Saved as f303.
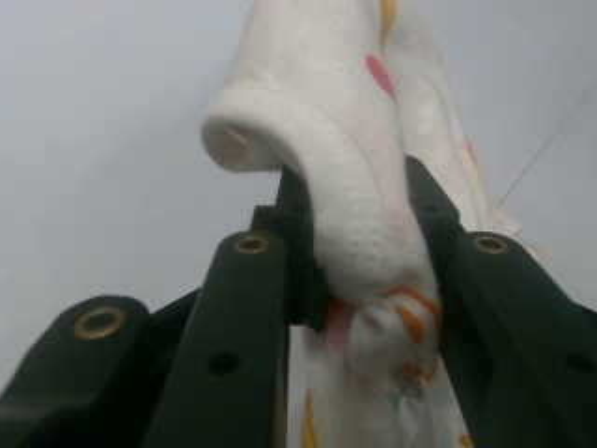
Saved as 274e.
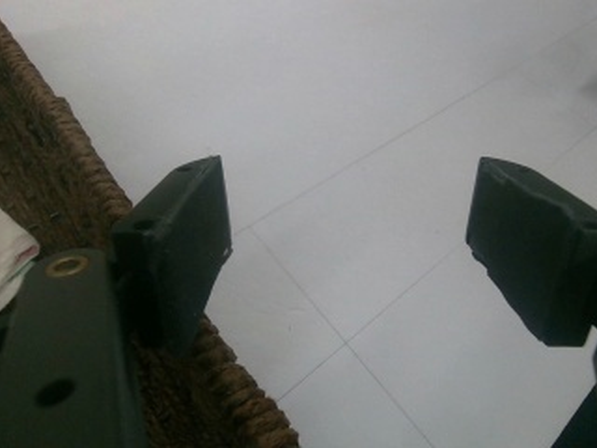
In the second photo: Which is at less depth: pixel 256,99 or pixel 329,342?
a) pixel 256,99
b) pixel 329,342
b
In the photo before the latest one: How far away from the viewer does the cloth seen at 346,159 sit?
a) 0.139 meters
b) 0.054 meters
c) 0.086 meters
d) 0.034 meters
c
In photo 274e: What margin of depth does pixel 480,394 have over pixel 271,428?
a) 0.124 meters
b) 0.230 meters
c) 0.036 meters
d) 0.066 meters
a
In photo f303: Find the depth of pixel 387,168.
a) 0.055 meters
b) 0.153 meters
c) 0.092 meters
c
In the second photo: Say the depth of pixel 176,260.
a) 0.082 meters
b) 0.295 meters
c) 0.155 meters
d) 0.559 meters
a
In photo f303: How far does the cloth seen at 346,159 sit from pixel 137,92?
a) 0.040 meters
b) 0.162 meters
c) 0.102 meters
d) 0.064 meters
b
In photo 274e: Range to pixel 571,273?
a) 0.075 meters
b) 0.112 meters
a
